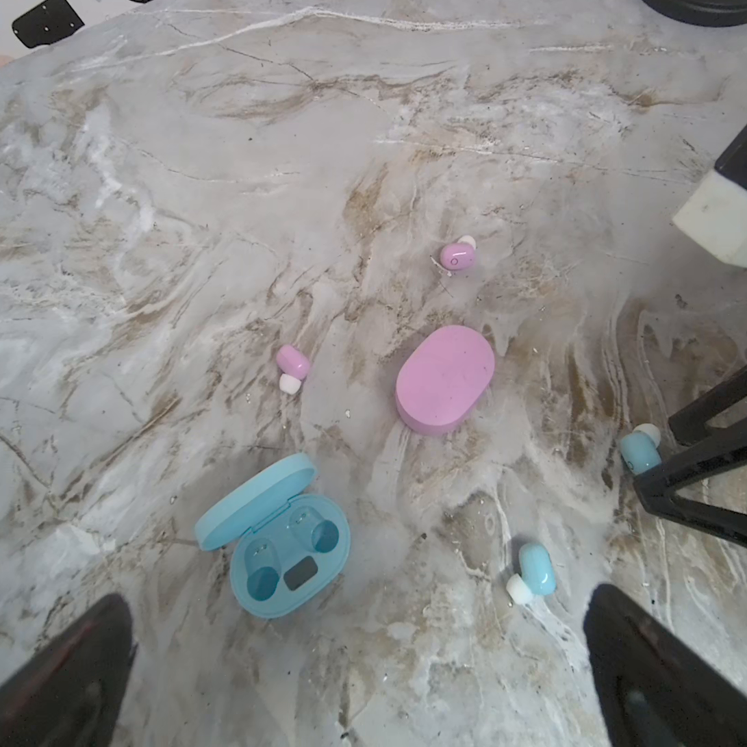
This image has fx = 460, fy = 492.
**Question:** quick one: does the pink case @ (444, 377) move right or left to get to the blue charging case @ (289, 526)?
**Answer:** Left.

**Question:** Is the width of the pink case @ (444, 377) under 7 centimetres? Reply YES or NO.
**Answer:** YES.

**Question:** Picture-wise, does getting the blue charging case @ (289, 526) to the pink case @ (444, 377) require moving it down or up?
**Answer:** Up.

